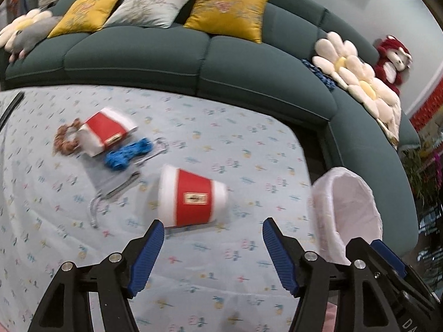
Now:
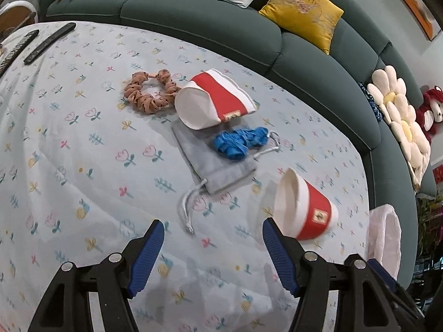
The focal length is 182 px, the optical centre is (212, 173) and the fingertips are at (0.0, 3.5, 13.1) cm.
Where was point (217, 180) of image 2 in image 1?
[108, 188]
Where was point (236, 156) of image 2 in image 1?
[118, 167]
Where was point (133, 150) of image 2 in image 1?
[62, 180]
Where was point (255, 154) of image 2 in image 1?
[139, 161]
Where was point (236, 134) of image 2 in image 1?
[120, 150]
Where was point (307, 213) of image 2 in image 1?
[176, 198]
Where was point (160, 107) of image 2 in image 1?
[75, 147]
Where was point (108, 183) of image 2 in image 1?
[50, 204]
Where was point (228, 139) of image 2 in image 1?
[111, 156]
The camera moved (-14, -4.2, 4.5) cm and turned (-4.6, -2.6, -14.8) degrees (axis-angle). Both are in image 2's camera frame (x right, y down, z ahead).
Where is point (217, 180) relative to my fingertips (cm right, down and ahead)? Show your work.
In image 1: (108, 188)
Lens distortion: too large to triangulate
Depth ≈ 18.7 cm
Right of the camera = (x − centre x) × depth ÷ focal length = (217 − 212) × 18.7 ÷ 182 = 0.5 cm
Down from the camera = (y − centre y) × depth ÷ focal length = (180 − 173) × 18.7 ÷ 182 = 0.7 cm
Offset = (right, down, depth) − fingertips = (0.5, 0.7, 18.7) − (0.0, 3.5, 13.1) = (0.5, -2.8, 5.6) cm
Between the fingers? no
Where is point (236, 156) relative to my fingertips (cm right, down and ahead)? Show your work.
In image 1: (118, 167)
Lens distortion: too large to triangulate
Depth ≈ 19.9 cm
Right of the camera = (x − centre x) × depth ÷ focal length = (236 − 212) × 19.9 ÷ 182 = 2.6 cm
Down from the camera = (y − centre y) × depth ÷ focal length = (156 − 173) × 19.9 ÷ 182 = -1.9 cm
Offset = (right, down, depth) − fingertips = (2.6, -1.9, 19.9) − (0.0, 3.5, 13.1) = (2.6, -5.4, 6.8) cm
Between the fingers? no
